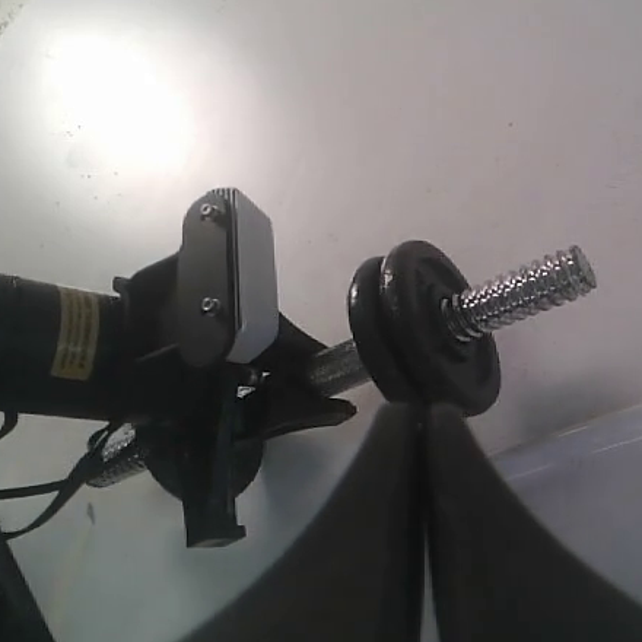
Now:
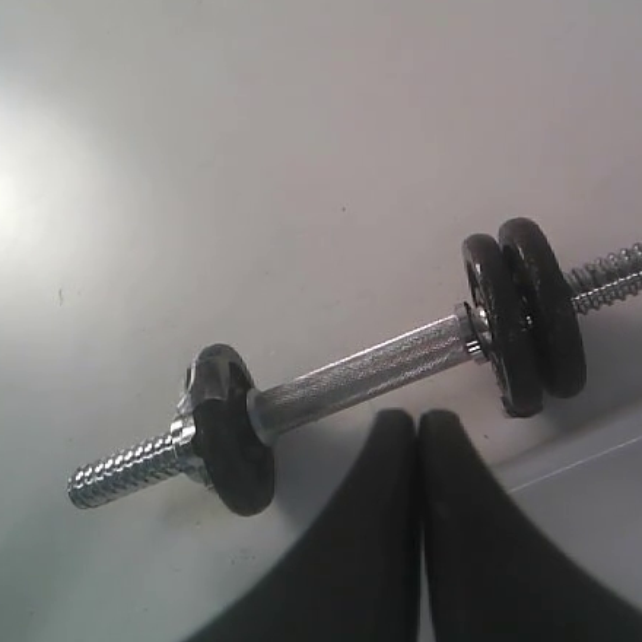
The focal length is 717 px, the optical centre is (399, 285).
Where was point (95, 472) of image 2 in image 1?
hidden
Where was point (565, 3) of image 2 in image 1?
out of view
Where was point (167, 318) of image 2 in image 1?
[325, 245]
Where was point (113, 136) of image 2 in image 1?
[274, 66]
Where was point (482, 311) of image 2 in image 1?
moved
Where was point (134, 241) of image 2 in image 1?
[295, 169]
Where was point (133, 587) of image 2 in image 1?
[295, 494]
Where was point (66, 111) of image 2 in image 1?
[230, 42]
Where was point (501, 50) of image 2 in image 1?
out of view
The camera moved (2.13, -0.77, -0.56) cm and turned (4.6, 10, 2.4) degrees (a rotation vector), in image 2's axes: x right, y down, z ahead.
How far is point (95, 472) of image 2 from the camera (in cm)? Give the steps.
Match in image 1: hidden, so can't triangulate
Depth ≈ 41.5 cm
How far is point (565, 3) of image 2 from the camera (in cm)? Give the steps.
Match in image 1: out of view, so can't triangulate
Depth ≈ 55.3 cm
